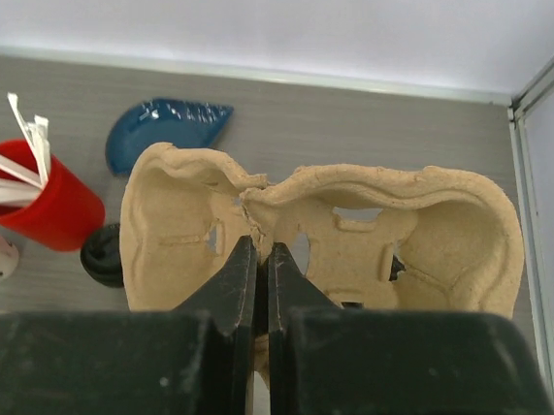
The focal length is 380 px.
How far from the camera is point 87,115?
0.65 m

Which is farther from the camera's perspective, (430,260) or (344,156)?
(344,156)

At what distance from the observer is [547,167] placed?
602 millimetres

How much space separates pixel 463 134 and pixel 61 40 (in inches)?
29.34

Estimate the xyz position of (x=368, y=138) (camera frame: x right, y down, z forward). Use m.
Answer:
(0.154, -0.117, 0.644)

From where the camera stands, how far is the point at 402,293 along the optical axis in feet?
0.56

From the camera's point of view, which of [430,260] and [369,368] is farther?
[430,260]

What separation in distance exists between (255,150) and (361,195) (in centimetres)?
51.1

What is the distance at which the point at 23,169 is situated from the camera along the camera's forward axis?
48.2 centimetres

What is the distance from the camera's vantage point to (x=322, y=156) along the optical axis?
630 mm

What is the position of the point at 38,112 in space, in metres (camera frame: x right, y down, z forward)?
(-0.421, -0.167, 0.654)

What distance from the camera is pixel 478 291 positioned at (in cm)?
14.4

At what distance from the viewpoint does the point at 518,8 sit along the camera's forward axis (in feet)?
1.75

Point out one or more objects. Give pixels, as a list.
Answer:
- pulp carrier [424, 224]

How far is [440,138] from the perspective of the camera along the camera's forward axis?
647 millimetres

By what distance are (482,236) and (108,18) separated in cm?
69.6

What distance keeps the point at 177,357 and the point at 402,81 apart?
2.420 ft

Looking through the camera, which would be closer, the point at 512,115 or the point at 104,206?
the point at 104,206
